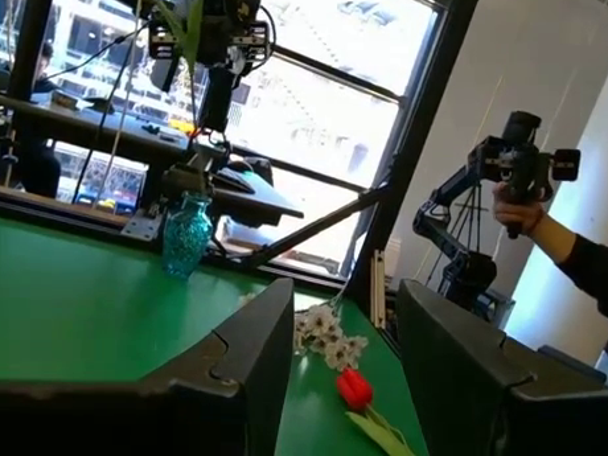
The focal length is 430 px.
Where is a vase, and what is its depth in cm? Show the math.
Position in the image: (189, 224)
Endpoints: (163, 230), (209, 239)
Apparent size = sqrt((209 - 163)**2 + (239 - 230)**2) = 47 px
Physical size ~ 7.6 cm
Distance = focal length * physical size / apparent size = 430 * 7.6 / 47 = 69.5 cm
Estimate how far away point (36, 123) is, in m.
1.040
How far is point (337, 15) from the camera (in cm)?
338.2
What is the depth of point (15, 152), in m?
1.109
